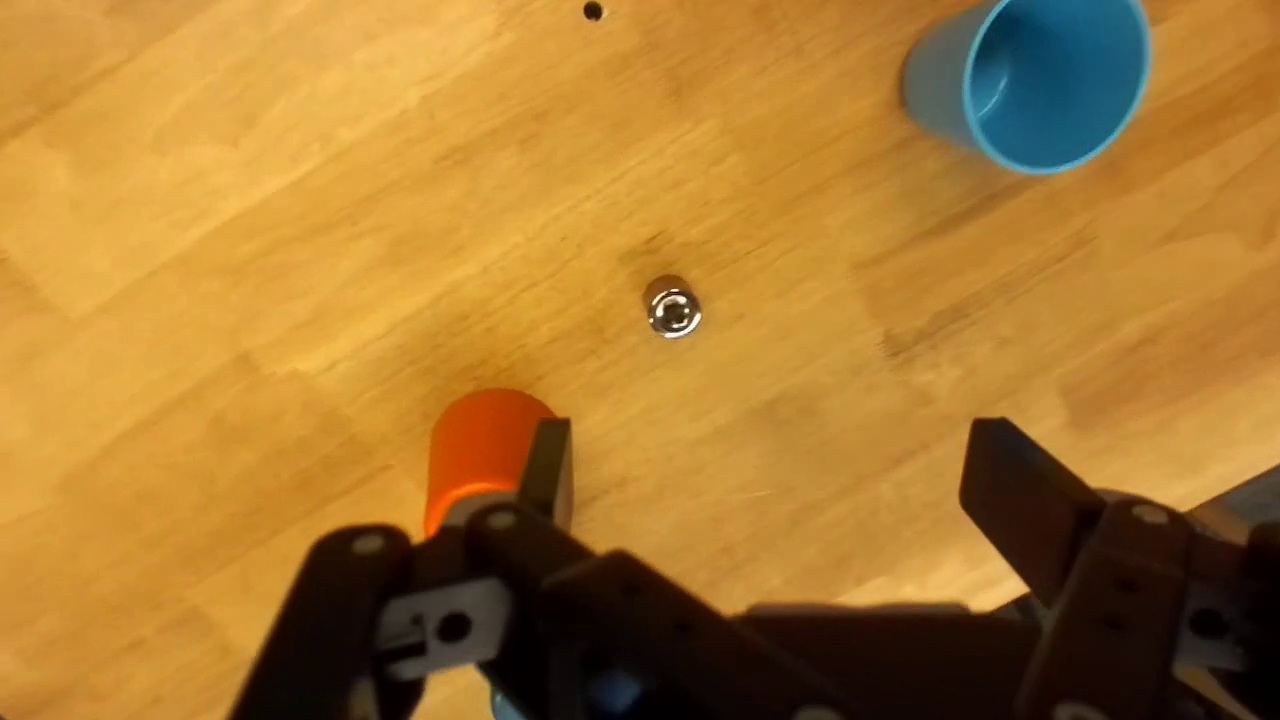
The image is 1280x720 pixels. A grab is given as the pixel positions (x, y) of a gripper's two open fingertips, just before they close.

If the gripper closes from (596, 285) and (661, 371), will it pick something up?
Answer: No

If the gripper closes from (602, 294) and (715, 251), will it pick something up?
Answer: No

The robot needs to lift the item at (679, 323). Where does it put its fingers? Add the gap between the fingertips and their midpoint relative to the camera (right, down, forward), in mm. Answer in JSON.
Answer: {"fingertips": [[629, 321], [712, 285]], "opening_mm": 48, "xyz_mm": [15, -32, 388]}

